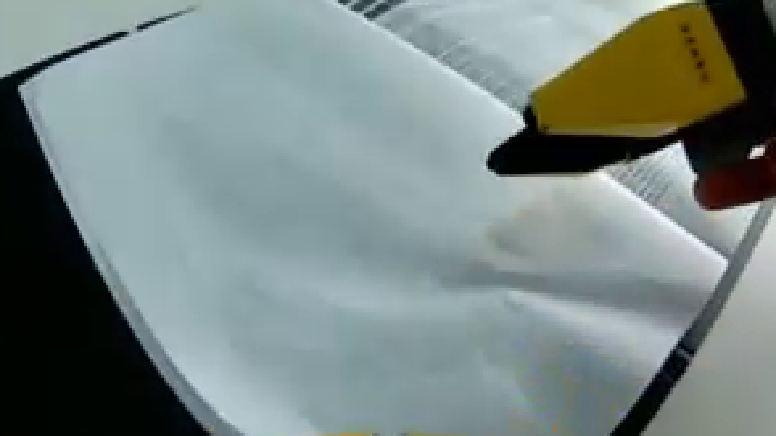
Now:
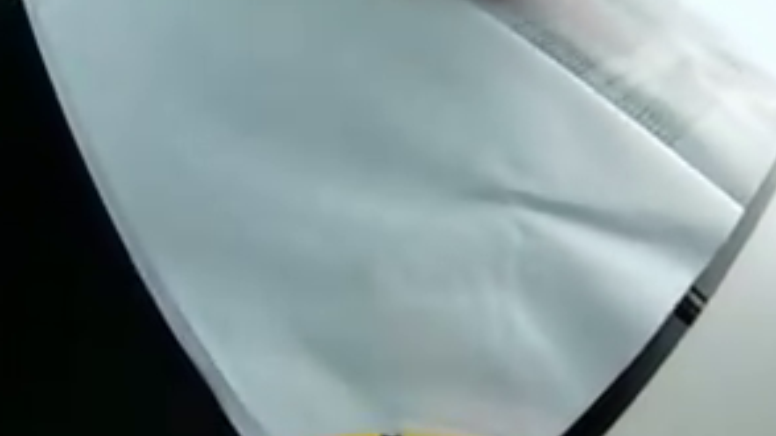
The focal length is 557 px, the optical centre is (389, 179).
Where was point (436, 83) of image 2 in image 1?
[424, 163]
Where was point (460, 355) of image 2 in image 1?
[465, 432]
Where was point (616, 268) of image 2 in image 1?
[604, 338]
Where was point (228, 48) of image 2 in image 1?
[221, 140]
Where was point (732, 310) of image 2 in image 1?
[716, 358]
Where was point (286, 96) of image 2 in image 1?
[282, 189]
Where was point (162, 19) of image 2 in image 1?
[154, 111]
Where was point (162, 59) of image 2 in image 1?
[158, 154]
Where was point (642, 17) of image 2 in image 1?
hidden
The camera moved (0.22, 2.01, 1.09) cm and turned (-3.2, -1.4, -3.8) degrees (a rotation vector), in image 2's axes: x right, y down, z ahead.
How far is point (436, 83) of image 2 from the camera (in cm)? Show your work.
In image 1: (424, 163)
Lens distortion: small
With the camera's turn undone = (424, 163) rotated by (3.2, 1.4, 3.8) degrees = (440, 135)
Shift in y = 135 - 83 = 52 px
Pixels from centre = 135 - 179 = -44 px
Depth = (focal length * move down - pixels from centre * move ahead) / shift = (557 * 2.01 - (-44) * 1.09) / 52 = (1119.57 - (-47.96)) / 52 = 1167.53 / 52 = 22.5 cm
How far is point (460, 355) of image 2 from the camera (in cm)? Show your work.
In image 1: (465, 432)
Lens distortion: too large to triangulate
Depth ≈ 14.1 cm
